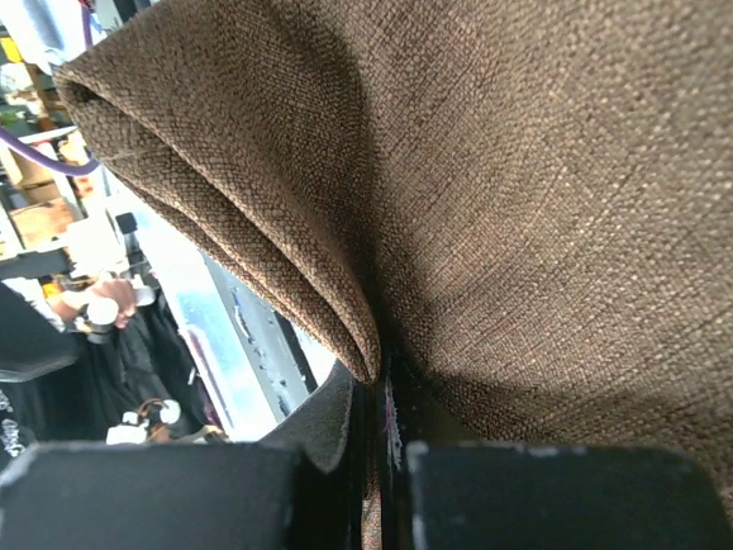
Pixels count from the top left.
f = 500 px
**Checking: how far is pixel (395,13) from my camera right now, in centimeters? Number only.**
9.2

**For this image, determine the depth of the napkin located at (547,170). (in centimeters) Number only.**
8.1

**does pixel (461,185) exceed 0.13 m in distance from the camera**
no

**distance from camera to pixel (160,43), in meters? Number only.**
0.092

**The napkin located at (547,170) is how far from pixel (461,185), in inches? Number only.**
0.8

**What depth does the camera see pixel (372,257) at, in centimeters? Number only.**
12.2

